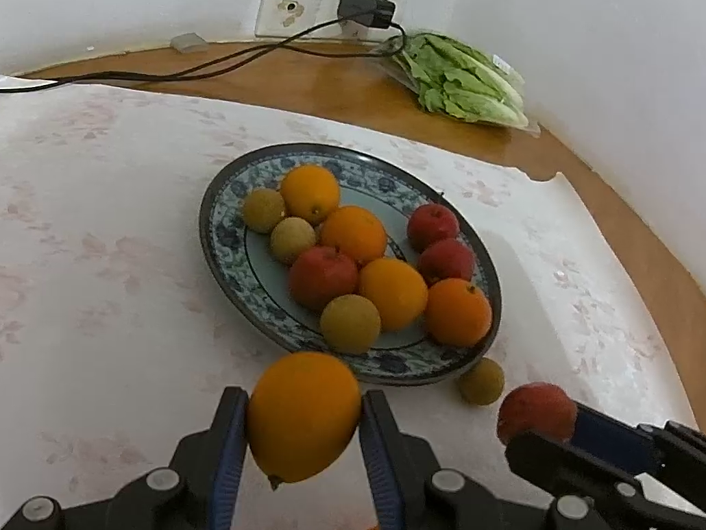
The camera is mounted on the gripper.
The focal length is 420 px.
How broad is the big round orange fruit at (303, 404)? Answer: Roughly 1.4 inches.
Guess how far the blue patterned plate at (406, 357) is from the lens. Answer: Roughly 7.7 inches.
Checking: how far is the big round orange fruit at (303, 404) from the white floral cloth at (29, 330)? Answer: Roughly 5.2 inches.
